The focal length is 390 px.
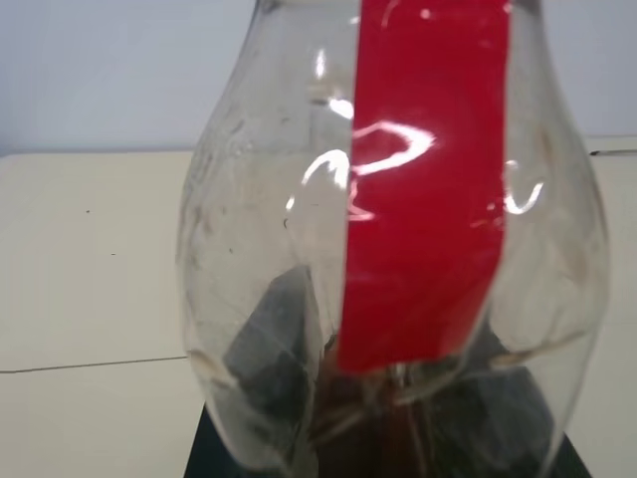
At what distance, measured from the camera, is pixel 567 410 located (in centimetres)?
14.3

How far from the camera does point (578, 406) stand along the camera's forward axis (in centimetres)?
20.2

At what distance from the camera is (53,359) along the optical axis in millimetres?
222

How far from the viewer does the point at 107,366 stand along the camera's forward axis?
21.9 centimetres
